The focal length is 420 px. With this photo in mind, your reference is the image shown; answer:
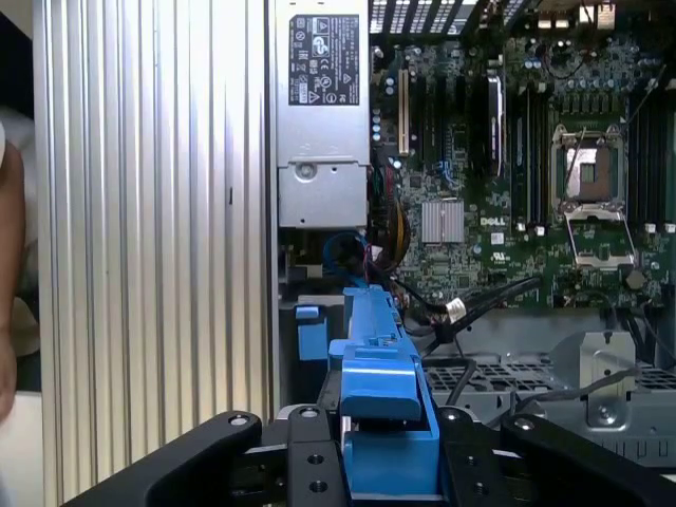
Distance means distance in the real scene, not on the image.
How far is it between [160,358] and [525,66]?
503 mm

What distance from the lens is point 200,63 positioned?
46.0 cm

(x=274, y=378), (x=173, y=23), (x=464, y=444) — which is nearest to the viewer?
(x=464, y=444)

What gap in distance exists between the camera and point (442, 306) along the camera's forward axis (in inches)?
12.67

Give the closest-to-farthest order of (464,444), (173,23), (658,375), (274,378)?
(464,444), (274,378), (658,375), (173,23)

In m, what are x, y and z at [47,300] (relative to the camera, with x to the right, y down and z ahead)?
(-0.331, 0.048, 0.468)

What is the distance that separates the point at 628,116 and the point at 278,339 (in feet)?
1.393

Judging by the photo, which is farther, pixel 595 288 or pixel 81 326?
pixel 81 326

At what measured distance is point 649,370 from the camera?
1.383ft

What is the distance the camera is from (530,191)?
1.394ft

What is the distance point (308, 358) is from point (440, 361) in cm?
17.5

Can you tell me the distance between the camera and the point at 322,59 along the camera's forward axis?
11.49 inches

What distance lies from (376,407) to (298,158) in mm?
221

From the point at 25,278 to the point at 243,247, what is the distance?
1.735ft

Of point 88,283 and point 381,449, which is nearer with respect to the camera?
point 381,449

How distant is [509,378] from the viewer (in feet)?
1.319

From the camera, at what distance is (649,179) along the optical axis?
1.414 feet

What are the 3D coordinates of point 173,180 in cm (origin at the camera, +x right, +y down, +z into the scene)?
(-18.4, -8.7, 46.3)

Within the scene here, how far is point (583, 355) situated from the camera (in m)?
0.363

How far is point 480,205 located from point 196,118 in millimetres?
322

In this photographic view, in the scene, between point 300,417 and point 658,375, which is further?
point 658,375

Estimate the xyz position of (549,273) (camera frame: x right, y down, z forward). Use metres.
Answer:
(0.224, 0.016, 0.441)

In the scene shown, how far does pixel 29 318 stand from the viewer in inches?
30.99
